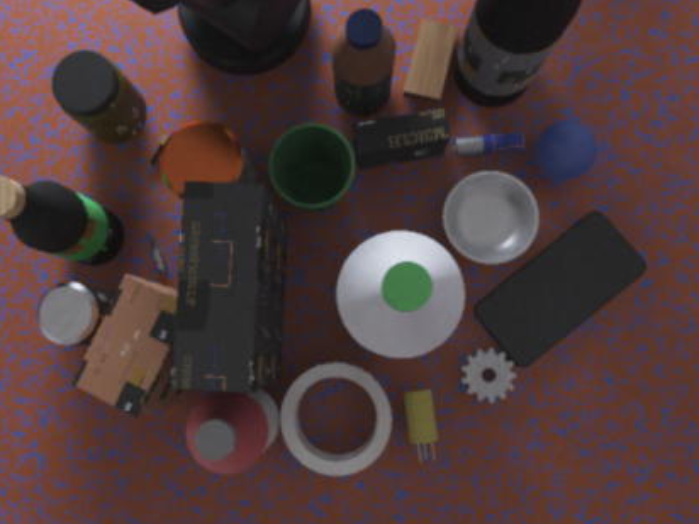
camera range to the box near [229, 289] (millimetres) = 585
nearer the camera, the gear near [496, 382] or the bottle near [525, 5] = bottle
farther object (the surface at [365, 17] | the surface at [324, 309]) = surface at [324, 309]
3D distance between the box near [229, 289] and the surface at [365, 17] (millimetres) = 250
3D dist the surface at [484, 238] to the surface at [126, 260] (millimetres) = 355
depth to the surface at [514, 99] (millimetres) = 814
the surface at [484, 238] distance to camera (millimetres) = 807
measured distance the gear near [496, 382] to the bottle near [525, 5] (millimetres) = 345
